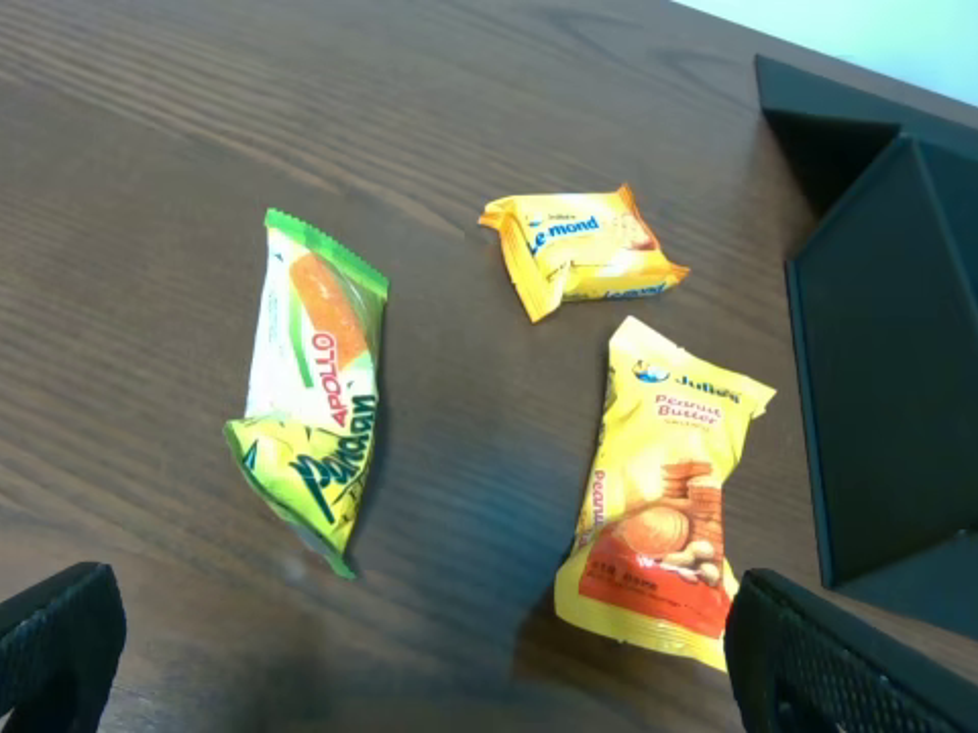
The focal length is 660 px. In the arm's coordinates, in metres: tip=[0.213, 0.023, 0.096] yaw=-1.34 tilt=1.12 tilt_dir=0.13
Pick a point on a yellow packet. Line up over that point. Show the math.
Yellow packet: at (644, 579)
Going straight down, the gripper lands at: (334, 725)
Error right in the image ~ 0.087 m
Error up in the image ~ 0.039 m
Image right, in the arm's axes = (cos(yaw), sin(yaw)) = (cos(-1.34), sin(-1.34)) = (0.229, -0.973)
Image up, in the arm's axes = (-sin(yaw), cos(yaw)) = (0.973, 0.229)
Move = error right * image right + error up * image up = 0.087 * (0.229, -0.973) + 0.039 * (0.973, 0.229) = (0.058, -0.076) m
Target = tip + move = (0.213, 0.023) + (0.058, -0.076) = (0.271, -0.053) m
Distance to move = sqrt(0.058**2 + (-0.076)**2) = 0.096 m
Already lined up (within 0.02 m)? 0.096 >= 0.02, so no
